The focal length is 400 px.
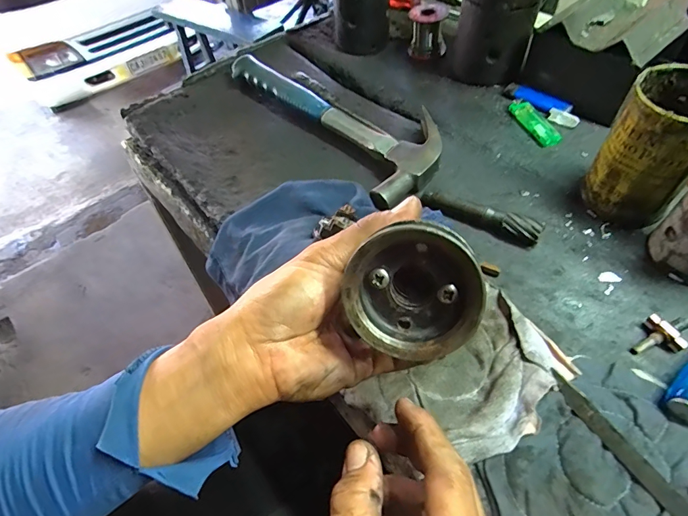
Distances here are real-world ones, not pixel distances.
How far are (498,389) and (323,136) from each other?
0.359 meters

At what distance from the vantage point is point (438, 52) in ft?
1.909

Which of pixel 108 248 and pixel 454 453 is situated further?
pixel 108 248

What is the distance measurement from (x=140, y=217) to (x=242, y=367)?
5.577 feet

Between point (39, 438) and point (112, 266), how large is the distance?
150.3 centimetres

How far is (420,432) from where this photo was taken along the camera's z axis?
207mm

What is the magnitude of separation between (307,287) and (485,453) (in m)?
0.165

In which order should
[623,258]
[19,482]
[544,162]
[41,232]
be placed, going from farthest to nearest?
[41,232], [544,162], [623,258], [19,482]

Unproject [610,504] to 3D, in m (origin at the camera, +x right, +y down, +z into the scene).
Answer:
(0.163, 0.150, 0.247)

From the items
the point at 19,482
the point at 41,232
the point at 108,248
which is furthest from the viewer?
the point at 41,232

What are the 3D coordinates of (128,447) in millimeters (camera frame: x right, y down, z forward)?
(-119, 105, 225)

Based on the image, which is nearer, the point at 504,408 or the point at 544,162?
the point at 504,408

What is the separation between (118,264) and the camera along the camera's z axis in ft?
5.131

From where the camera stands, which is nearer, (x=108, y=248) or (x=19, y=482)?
(x=19, y=482)

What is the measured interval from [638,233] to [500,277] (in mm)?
139

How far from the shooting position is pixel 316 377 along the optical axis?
0.229 meters

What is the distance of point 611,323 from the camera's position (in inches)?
12.84

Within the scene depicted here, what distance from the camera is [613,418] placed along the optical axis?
27.9 cm

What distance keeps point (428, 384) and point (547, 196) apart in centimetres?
23.8

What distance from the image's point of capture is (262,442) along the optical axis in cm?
45.6

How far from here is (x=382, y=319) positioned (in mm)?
229

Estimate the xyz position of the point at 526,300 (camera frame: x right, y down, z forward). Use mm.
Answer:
(155, 36, 345)

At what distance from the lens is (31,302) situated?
1451 millimetres
